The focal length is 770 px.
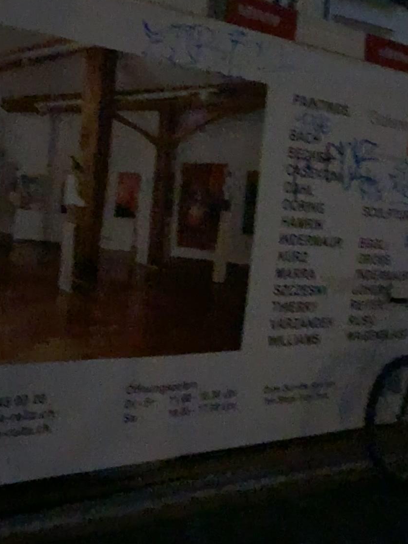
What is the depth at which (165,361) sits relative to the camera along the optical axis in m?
3.50

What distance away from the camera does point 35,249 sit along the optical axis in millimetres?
3021

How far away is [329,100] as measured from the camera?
154 inches

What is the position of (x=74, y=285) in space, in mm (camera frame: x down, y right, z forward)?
(56, -527, 3139)

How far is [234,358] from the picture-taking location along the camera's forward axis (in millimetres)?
3751

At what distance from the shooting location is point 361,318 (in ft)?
14.1

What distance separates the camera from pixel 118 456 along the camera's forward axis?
3404mm

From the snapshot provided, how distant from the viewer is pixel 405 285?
14.8 ft

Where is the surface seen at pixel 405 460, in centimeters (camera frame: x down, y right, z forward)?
(102, 109, 427)

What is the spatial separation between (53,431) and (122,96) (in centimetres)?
141

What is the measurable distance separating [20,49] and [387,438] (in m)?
3.02

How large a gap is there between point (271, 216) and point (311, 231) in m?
0.36

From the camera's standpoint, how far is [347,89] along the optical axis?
13.1 ft

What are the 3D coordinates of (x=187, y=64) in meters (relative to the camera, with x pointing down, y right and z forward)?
(-0.91, -0.07, 3.32)

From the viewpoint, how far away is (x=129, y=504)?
329 cm

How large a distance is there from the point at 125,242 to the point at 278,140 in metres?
0.96
